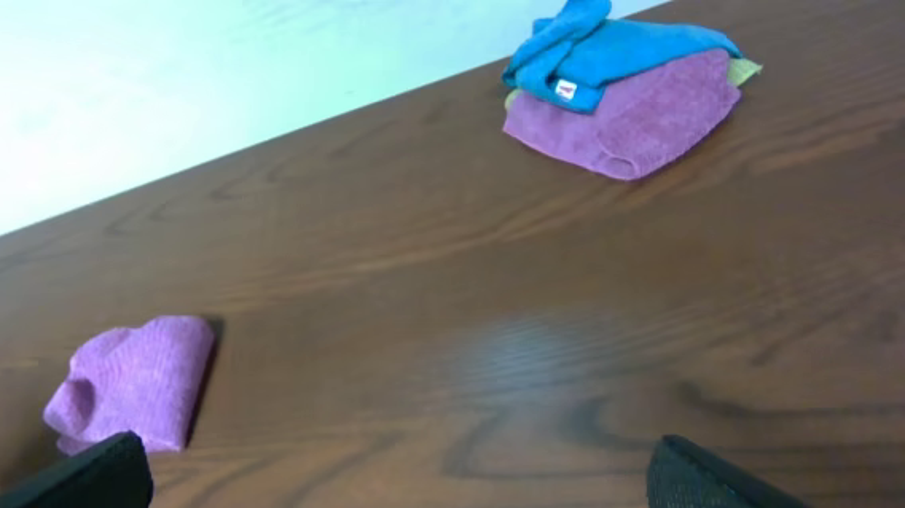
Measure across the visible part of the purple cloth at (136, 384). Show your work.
Actual size ≈ 14.6 cm
Edge pixels: (60, 387), (200, 382)
Apparent size = √((200 - 60)² + (387 - 382)²) = 140 px
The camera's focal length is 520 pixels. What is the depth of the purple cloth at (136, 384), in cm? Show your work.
Depth = focal length · actual size / apparent size = 520 · 14.6 / 140 = 54.2 cm
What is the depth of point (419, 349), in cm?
46.1
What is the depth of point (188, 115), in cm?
79.6
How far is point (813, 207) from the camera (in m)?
0.41
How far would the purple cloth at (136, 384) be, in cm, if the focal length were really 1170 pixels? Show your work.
Depth = focal length · actual size / apparent size = 1170 · 14.6 / 140 = 122.0 cm
